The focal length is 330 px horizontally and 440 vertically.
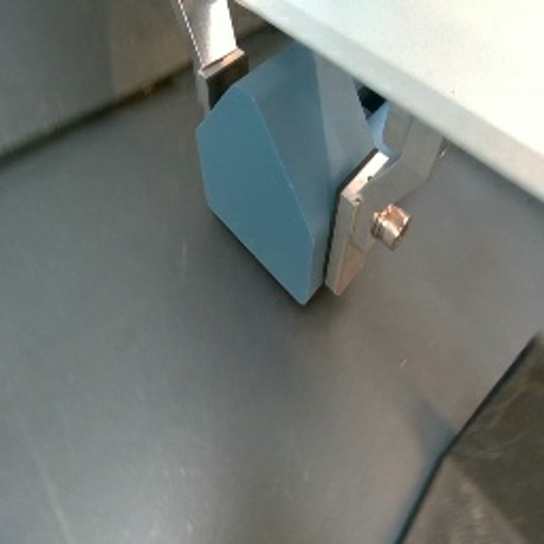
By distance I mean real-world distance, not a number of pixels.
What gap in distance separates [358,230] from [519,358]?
5.8cm

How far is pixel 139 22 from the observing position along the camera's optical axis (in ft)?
0.628

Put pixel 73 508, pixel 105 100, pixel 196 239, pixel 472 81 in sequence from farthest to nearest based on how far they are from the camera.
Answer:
pixel 105 100 > pixel 196 239 > pixel 73 508 > pixel 472 81

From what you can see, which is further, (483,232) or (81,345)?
(483,232)

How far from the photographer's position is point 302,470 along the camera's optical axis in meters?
0.113

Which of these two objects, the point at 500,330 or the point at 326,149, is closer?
the point at 326,149

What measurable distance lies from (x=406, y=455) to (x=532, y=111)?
3.68 inches

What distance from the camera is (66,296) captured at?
137mm

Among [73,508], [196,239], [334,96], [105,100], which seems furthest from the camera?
[105,100]

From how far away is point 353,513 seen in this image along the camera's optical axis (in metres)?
0.108

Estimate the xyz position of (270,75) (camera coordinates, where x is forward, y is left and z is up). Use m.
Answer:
(0.116, -0.002, 0.052)

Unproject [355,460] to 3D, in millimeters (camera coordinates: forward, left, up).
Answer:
(115, -32, -49)

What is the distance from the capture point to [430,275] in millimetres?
155

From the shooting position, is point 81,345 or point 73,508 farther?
point 81,345

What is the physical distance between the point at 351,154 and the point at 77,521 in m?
0.132

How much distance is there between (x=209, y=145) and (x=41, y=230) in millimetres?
85

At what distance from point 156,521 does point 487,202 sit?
196 millimetres

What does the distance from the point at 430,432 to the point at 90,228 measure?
0.159 m

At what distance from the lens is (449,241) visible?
166mm

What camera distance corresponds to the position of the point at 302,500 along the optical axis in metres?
0.109

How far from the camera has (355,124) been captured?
0.129m

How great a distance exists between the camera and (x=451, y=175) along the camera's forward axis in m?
0.190

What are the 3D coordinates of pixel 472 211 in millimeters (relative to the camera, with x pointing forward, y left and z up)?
(177, -111, 24)
